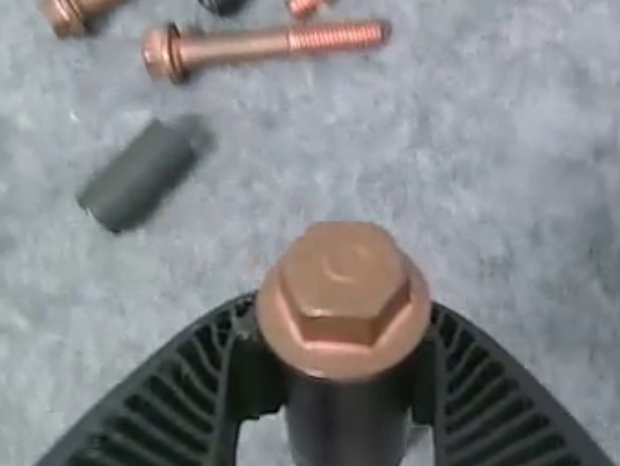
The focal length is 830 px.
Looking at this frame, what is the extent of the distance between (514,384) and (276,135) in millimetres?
168

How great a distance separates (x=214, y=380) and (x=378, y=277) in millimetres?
25

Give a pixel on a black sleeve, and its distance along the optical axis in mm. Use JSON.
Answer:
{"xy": [341, 426], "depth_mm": 121}

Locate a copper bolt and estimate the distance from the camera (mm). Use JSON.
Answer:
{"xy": [344, 299], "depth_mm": 109}

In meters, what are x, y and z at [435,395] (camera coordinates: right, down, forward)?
(0.018, 0.023, 0.117)

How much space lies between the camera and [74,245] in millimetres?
267

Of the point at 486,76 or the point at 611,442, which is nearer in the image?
the point at 611,442

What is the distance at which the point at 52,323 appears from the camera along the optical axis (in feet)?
0.86

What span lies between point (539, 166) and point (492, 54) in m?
0.04

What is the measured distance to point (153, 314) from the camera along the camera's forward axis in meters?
0.26

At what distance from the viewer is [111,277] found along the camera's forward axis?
26.2 centimetres

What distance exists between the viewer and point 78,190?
0.890 ft

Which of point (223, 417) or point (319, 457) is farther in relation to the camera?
point (319, 457)

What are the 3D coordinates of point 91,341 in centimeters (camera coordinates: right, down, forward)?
(-6.4, 3.2, 25.7)

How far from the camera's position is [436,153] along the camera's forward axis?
250 mm

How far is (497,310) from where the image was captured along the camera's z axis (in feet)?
0.77

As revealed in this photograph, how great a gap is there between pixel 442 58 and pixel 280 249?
0.259 feet

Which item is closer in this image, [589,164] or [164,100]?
[589,164]

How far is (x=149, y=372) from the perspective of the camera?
0.11m
